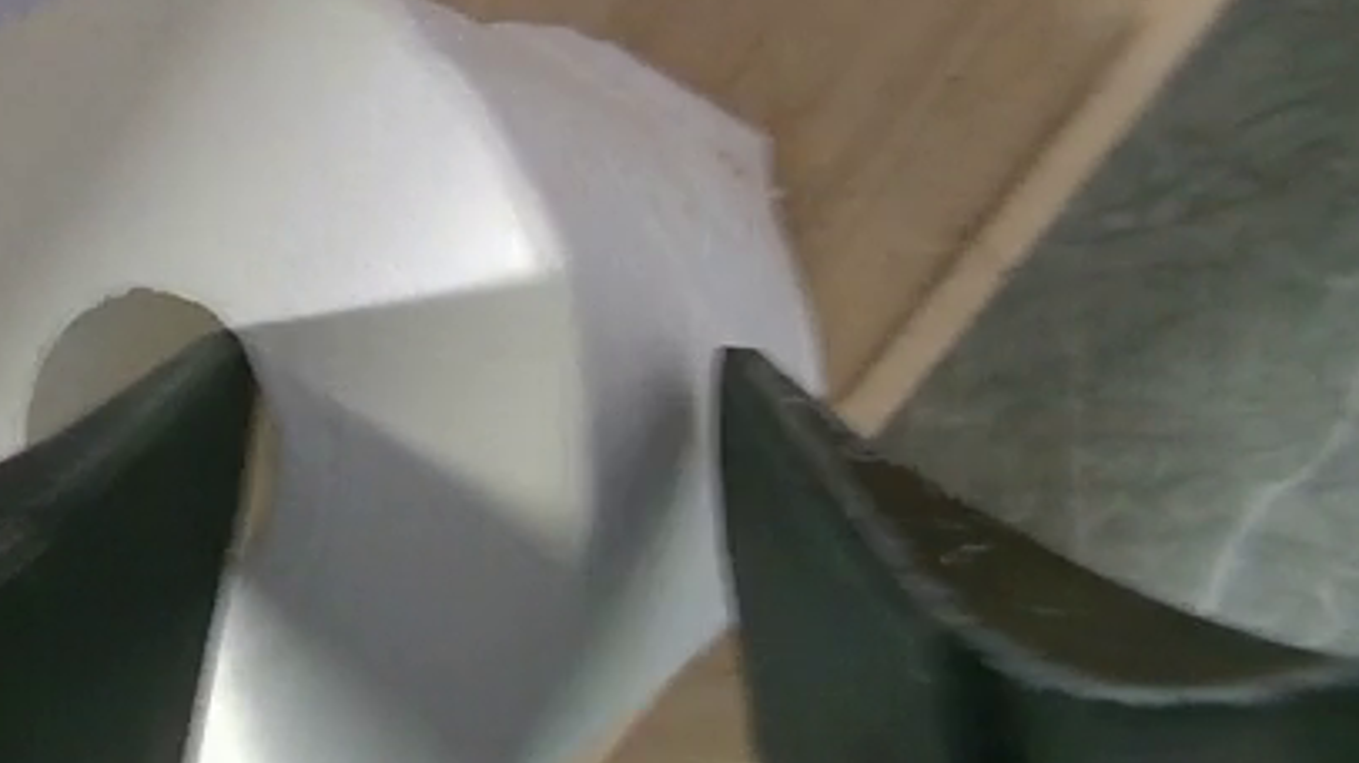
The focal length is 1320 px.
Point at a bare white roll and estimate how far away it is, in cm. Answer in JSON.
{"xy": [483, 249], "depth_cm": 13.1}
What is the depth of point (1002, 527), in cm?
9.2
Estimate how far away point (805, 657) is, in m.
0.100
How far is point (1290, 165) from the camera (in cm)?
36.8
